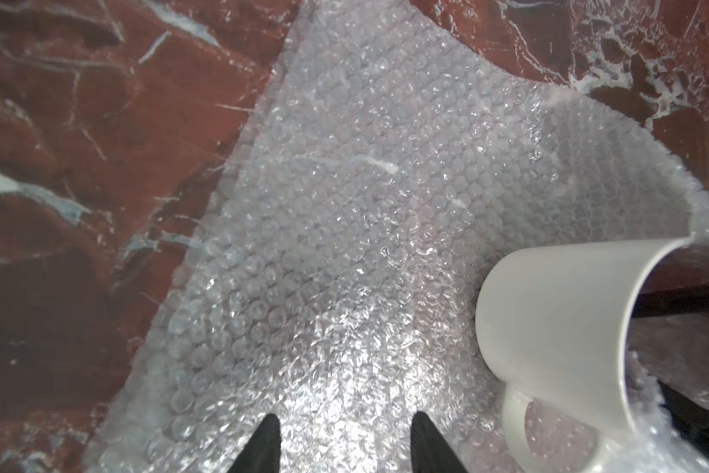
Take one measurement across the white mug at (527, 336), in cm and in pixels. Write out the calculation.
True size ≈ 7.5 cm
Edges: (475, 321), (624, 364)
Size in pixels = √((624 − 475)² + (364 − 321)²) = 155 px
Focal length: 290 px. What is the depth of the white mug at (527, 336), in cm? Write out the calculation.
Distance = focal length × true size / size in pixels = 290 × 7.5 / 155 = 14.0 cm
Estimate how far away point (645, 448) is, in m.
0.114
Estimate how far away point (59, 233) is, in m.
0.131
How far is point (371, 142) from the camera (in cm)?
17.5
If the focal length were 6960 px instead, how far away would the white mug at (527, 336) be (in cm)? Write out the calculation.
Distance = focal length × true size / size in pixels = 6960 × 7.5 / 155 = 336.8 cm
